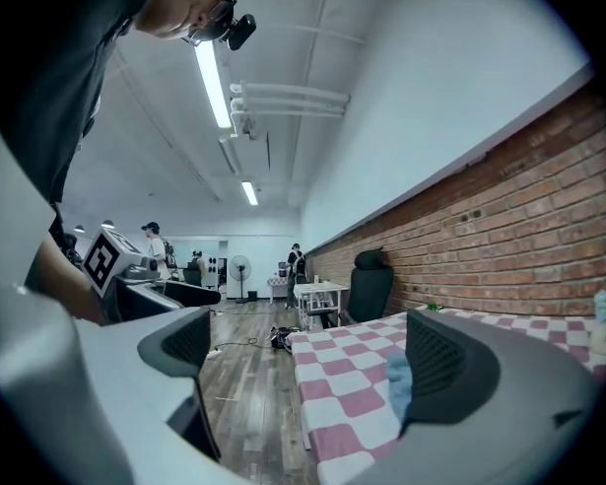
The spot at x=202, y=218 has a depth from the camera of 172.1in.
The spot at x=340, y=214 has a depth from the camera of 68.9in.
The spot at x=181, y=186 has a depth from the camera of 140.9in.
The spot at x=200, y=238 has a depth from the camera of 167.8in.
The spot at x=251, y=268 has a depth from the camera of 176.2in.
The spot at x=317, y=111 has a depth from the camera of 56.0in.
